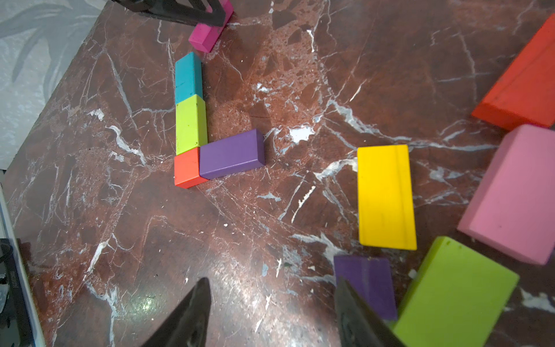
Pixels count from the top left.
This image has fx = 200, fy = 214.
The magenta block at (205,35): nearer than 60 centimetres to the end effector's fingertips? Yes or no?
yes
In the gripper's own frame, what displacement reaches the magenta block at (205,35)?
7.9 centimetres to the left, 12.2 centimetres up, 21.1 centimetres forward
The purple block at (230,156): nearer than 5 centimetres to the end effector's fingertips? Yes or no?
no
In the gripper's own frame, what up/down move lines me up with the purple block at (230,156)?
2.5 centimetres up
